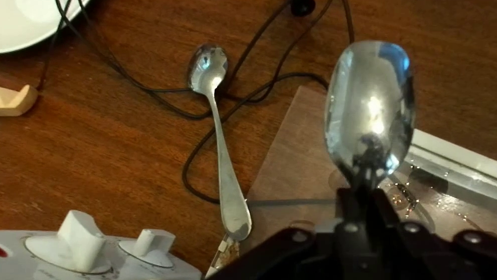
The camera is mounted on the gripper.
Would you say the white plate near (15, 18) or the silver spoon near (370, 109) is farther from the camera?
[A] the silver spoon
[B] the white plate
B
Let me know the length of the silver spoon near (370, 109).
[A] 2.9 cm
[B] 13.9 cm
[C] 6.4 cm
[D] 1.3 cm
C
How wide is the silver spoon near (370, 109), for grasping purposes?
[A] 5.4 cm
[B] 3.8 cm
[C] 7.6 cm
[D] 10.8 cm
B
